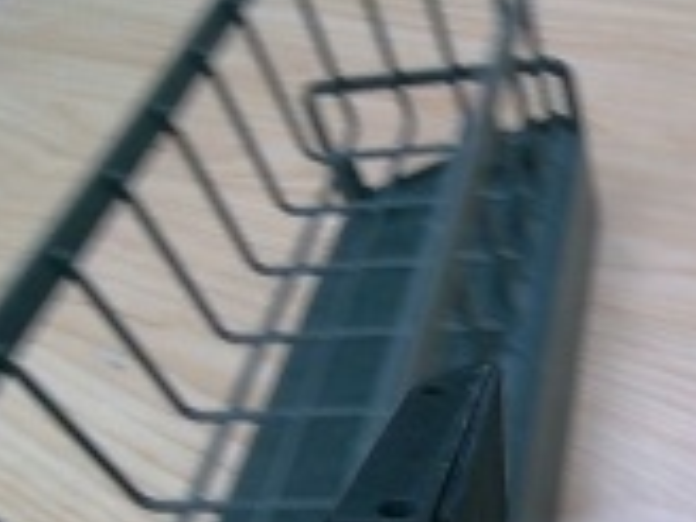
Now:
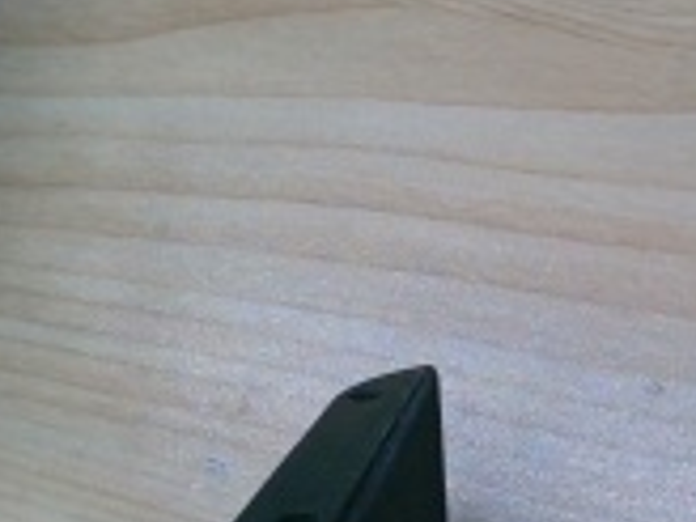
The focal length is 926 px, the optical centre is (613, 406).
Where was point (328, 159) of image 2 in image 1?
out of view
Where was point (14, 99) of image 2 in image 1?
out of view
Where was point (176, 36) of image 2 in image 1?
out of view
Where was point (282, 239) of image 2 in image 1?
out of view
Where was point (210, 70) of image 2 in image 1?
out of view
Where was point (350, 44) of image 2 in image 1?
out of view
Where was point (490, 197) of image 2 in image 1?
out of view
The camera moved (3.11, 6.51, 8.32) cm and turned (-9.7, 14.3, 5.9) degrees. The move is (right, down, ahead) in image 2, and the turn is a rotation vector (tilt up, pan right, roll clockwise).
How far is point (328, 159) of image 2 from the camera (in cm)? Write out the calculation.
Same point in image 1: out of view, so can't triangulate
Depth by eye ≈ 13.6 cm
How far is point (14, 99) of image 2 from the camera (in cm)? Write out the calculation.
Same point in image 1: out of view, so can't triangulate
Depth by eye ≈ 14.2 cm
